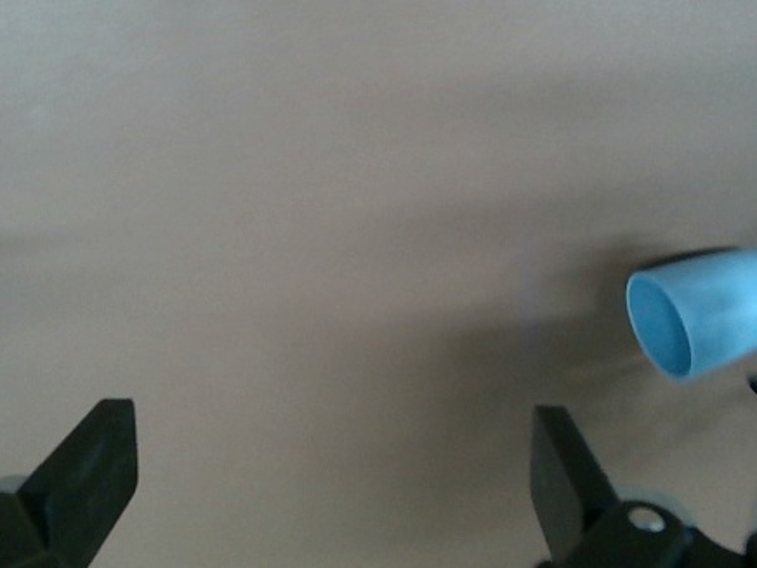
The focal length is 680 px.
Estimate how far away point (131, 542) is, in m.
0.50
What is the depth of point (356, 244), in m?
0.48
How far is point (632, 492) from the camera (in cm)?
53.9
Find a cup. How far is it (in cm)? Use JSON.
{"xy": [702, 311], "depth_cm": 42.3}
